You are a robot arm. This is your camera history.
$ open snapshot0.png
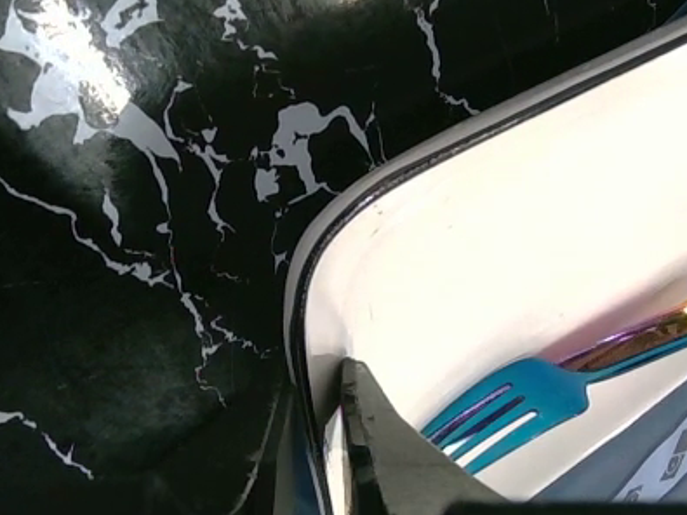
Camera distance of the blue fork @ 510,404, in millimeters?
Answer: About 190 mm.
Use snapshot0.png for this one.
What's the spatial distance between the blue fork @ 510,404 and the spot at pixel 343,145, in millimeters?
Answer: About 87 mm.
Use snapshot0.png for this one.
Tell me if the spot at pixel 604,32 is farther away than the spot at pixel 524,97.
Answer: Yep.
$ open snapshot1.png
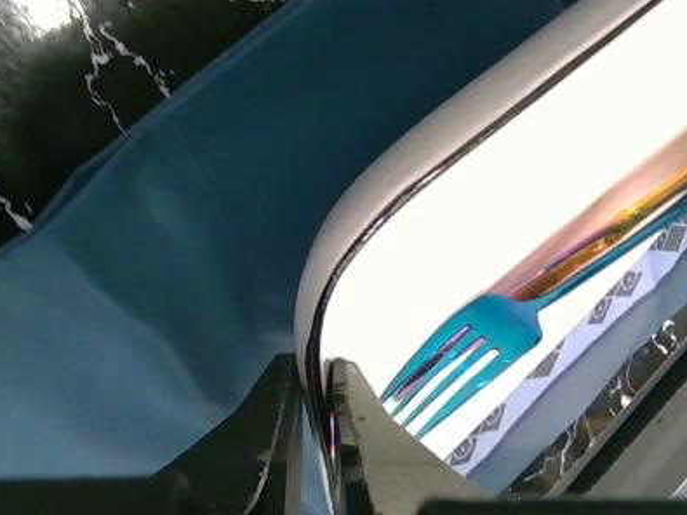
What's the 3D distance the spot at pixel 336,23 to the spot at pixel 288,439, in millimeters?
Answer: About 137 mm.
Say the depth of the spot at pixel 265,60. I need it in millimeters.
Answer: About 194 mm.
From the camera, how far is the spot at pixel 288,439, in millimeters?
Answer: About 110 mm.
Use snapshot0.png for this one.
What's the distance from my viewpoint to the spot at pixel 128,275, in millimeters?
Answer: About 145 mm.
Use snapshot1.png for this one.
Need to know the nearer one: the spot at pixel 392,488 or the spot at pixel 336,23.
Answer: The spot at pixel 392,488.
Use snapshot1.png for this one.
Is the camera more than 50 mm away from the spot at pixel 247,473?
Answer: Yep.
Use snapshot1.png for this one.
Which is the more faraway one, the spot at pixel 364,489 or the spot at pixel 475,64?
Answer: The spot at pixel 475,64.
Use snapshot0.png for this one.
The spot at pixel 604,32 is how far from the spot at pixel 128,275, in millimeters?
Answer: About 152 mm.
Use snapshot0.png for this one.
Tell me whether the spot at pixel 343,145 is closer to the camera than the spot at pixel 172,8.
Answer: Nope.
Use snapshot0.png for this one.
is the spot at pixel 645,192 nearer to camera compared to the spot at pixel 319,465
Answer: Nope.
